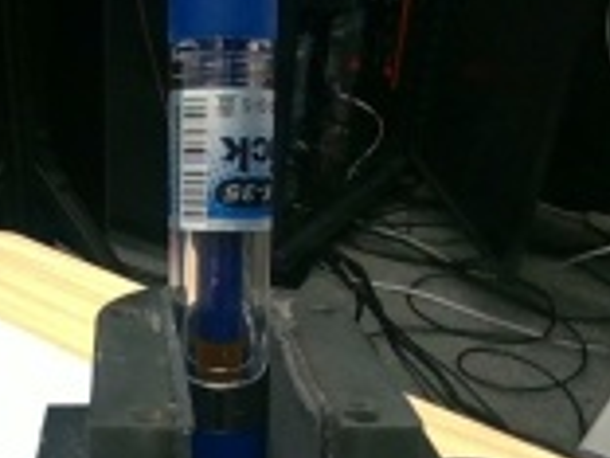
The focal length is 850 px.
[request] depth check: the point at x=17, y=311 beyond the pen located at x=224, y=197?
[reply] yes
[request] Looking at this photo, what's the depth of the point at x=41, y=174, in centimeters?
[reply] roughly 137.6 cm
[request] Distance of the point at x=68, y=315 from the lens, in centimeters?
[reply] roughly 44.6 cm
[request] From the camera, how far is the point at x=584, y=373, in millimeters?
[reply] roughly 1548 mm
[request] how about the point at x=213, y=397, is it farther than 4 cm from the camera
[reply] yes
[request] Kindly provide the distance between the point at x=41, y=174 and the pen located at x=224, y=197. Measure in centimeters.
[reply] roughly 136.8 cm
